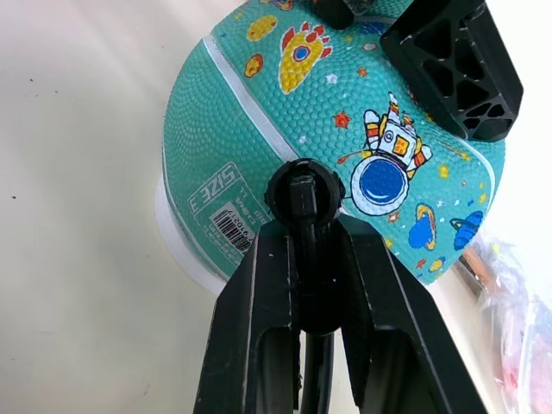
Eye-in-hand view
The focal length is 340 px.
Prompt: I'm trying to figure out if the point at column 241, row 74 or the point at column 70, row 48 is closer to the camera. Which?
(A) the point at column 241, row 74
(B) the point at column 70, row 48
Response: A

Prompt: If I'm looking through this camera, how far away is the point at column 115, row 47?
(A) 0.23 m
(B) 0.12 m
(C) 0.06 m
(D) 0.03 m
Response: A

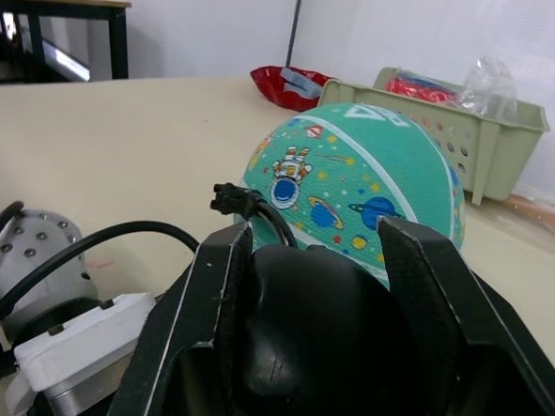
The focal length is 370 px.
Prompt: I'm trying to figure out if the point at column 520, row 344 or the point at column 8, row 271 is closer to the camera. Which?
(A) the point at column 520, row 344
(B) the point at column 8, row 271
Response: A

Prompt: If I'm looking through this camera, how far away is the point at column 325, row 180?
(A) 0.44 m
(B) 0.93 m
(C) 0.21 m
(D) 1.94 m
Response: C

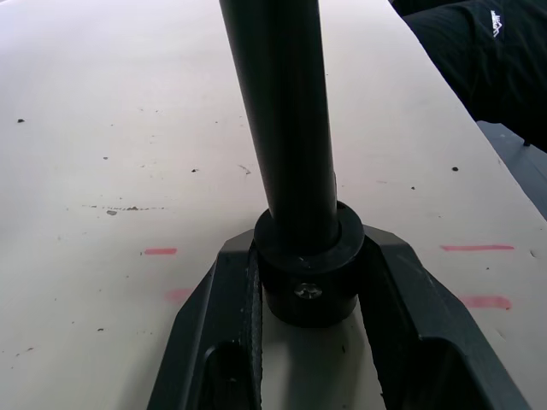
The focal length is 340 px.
Prompt: I'm trying to figure out if the point at column 434, row 102 or the point at column 71, row 219 is closer to the camera. Which?
(A) the point at column 434, row 102
(B) the point at column 71, row 219
Response: B

Prompt: If I'm looking through this camera, how far away is the point at column 144, row 125?
(A) 0.17 m
(B) 0.33 m
(C) 0.09 m
(D) 0.65 m
Response: A

